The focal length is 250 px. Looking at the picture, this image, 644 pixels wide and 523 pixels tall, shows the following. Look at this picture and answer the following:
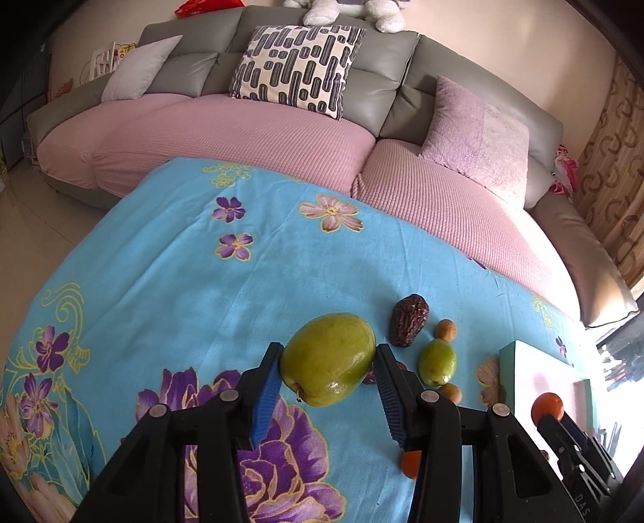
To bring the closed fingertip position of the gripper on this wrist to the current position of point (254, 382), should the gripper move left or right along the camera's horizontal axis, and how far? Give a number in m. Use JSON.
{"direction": "left", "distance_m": 0.027}

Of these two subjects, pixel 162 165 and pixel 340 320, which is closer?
pixel 340 320

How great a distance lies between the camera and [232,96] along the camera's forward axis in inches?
23.37

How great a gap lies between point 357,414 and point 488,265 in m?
0.39

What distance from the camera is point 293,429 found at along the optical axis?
6.47 inches

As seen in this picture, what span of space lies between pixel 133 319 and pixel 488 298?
1.452ft

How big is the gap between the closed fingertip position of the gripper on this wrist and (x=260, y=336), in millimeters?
95

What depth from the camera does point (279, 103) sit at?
60.6cm

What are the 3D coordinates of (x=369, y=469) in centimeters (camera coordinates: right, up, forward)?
(3.5, -14.9, 15.6)

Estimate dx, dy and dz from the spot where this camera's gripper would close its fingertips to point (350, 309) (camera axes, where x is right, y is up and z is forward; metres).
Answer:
(0.025, 0.009, 0.116)

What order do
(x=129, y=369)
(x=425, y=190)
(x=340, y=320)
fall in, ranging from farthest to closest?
(x=425, y=190), (x=129, y=369), (x=340, y=320)

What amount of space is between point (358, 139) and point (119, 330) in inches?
28.18

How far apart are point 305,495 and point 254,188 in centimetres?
35.4

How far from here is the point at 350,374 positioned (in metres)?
0.10

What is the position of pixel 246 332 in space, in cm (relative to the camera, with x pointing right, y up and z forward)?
(-6.9, -4.2, 20.4)

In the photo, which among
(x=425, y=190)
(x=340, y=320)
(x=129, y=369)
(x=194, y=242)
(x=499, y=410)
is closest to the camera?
(x=499, y=410)

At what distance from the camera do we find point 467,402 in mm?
211

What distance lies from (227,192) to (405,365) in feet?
0.99

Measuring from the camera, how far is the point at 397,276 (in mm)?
290

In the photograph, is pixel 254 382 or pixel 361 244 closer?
pixel 254 382

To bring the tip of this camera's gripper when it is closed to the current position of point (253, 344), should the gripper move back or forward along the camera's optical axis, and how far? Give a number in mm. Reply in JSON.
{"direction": "forward", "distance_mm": 69}

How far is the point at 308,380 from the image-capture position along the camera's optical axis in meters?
0.10

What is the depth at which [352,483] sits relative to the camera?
0.15 meters

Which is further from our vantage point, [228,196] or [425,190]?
[425,190]

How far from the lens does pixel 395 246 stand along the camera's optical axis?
1.057ft

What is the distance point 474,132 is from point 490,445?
81.8 centimetres

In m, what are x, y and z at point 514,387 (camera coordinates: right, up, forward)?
(0.207, -0.114, 0.195)
